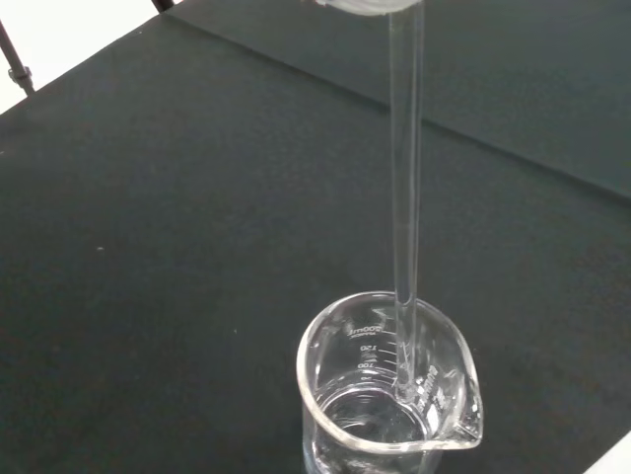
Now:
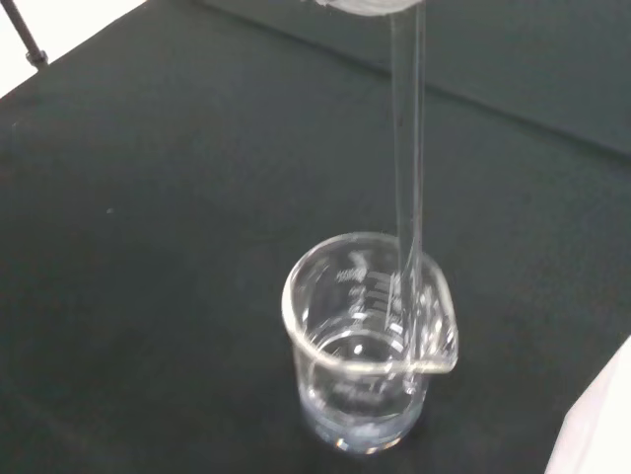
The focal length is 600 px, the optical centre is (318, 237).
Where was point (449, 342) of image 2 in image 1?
[472, 414]
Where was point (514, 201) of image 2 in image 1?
[519, 247]
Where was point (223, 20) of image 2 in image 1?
[220, 48]
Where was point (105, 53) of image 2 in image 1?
[97, 79]
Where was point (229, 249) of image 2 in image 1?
[226, 291]
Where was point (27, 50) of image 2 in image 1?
[9, 66]
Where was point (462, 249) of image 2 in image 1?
[469, 296]
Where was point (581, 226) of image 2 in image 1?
[588, 275]
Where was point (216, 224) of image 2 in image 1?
[213, 264]
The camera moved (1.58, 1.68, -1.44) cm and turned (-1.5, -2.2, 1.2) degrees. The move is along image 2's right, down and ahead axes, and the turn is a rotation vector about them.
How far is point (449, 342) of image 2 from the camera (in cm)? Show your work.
Match in image 1: (472, 414)
Lens distortion: small
With the camera's turn undone = (472, 414) rotated by (1.5, 2.2, -1.2) degrees = (499, 395)
Parallax in y = 395 - 342 = 53 px
Pixels from centre = 395 - 237 = 158 px
Depth = (focal length · move down - pixels from centre · move ahead) / parallax = (600 · 1.68 - 158 · (-1.44)) / 53 = (1008 - (-227.52)) / 53 = 1235.52 / 53 = 23.3 cm
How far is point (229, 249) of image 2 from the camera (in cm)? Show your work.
Match in image 1: (226, 291)
Lens distortion: small
With the camera's turn undone = (226, 291) rotated by (1.5, 2.2, -1.2) degrees = (251, 277)
Parallax in y = 277 - 249 = 28 px
Pixels from centre = 277 - 237 = 40 px
Depth = (focal length · move down - pixels from centre · move ahead) / parallax = (600 · 1.68 - 40 · (-1.44)) / 28 = (1008 - (-57.6)) / 28 = 1065.6 / 28 = 38.1 cm
